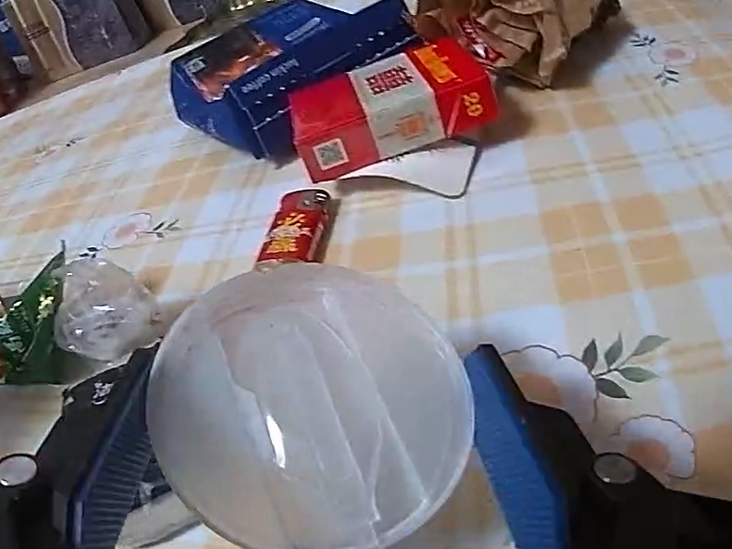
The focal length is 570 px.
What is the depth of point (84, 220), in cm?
33.0
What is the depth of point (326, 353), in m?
0.12
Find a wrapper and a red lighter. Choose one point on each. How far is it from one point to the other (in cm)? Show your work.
Wrapper: at (6, 328), depth ≈ 21.0 cm
Red lighter: at (297, 226), depth ≈ 23.6 cm
Gap across the image ≈ 12.9 cm
Depth gap = 23.6 - 21.0 = 2.6 cm
Distance = √(gap across the image² + depth gap²) = √(12.9² + 2.6²) = 13.2 cm
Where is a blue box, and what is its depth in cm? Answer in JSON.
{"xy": [279, 68], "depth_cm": 28.6}
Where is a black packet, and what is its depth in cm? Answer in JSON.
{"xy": [103, 402], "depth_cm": 9.4}
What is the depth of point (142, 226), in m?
0.30
